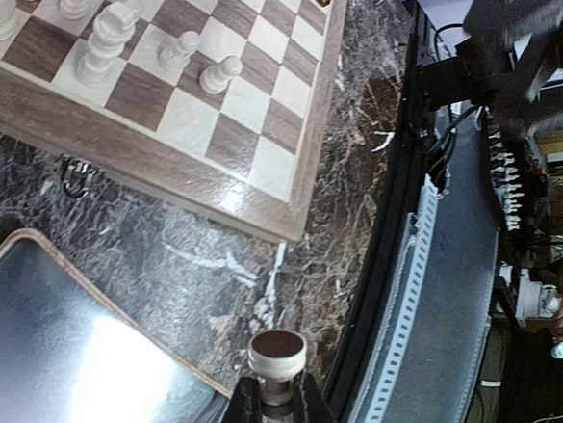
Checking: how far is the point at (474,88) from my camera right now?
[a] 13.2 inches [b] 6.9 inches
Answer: a
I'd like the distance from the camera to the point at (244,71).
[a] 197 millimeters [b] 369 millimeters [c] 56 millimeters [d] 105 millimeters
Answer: a
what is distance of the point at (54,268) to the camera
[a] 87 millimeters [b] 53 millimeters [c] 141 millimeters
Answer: c
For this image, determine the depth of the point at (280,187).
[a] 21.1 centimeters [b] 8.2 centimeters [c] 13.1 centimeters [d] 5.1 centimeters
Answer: a
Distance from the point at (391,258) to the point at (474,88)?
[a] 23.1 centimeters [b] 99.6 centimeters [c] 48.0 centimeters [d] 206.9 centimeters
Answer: a
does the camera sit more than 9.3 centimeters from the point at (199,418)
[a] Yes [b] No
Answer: a
